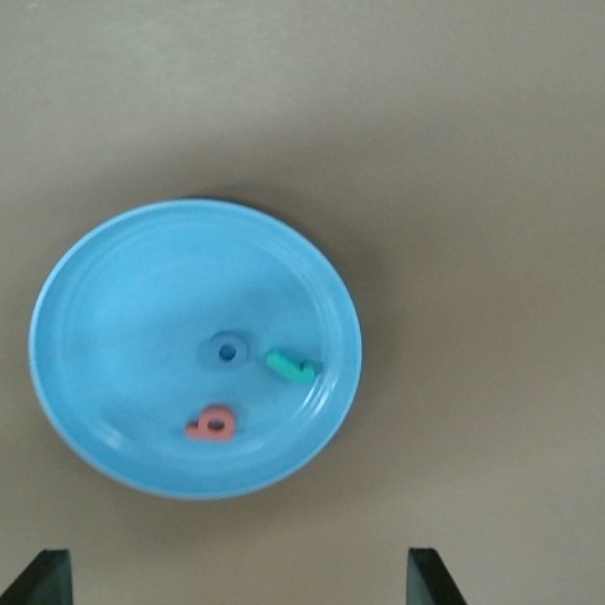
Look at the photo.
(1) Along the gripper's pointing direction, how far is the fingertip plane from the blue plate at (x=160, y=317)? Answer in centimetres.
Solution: Close to 18.7 cm.
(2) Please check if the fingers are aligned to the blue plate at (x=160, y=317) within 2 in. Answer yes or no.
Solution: no
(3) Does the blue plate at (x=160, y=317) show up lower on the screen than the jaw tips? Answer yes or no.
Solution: No.
